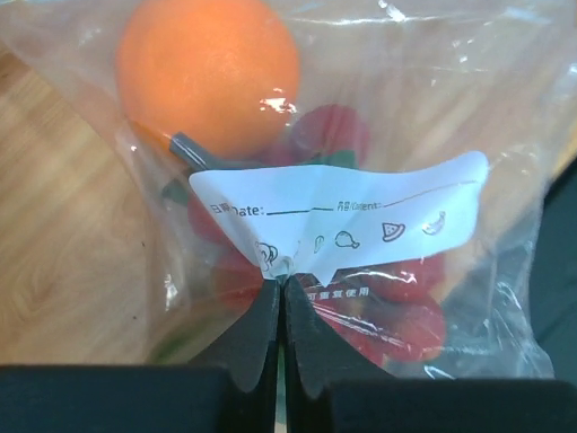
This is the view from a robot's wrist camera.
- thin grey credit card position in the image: No thin grey credit card in view.
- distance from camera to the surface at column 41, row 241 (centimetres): 23.1
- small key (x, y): Small key not visible.
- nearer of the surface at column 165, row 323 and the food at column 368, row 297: food at column 368, row 297
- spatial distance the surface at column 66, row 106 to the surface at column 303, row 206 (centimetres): 16.7
